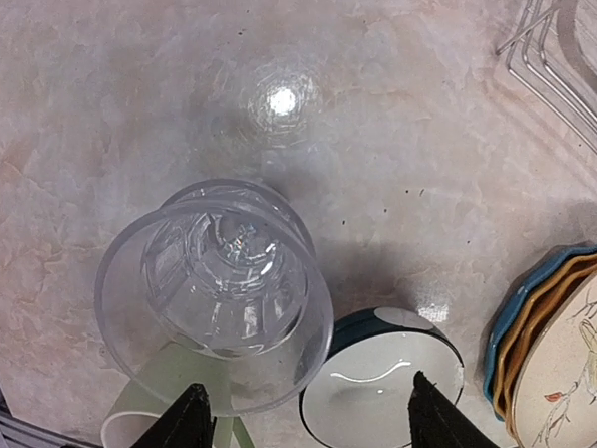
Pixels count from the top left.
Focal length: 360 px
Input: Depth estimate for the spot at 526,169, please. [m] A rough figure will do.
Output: Approx. 0.24 meters
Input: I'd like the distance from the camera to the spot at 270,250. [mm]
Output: Approx. 225 millimeters
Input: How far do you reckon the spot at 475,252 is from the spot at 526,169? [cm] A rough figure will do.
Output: Approx. 8 centimeters
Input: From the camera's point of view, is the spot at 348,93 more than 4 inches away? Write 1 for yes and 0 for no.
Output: 1
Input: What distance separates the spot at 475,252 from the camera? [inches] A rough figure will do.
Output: Approx. 10 inches
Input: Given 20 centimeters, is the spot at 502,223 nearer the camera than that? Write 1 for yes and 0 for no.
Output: 0
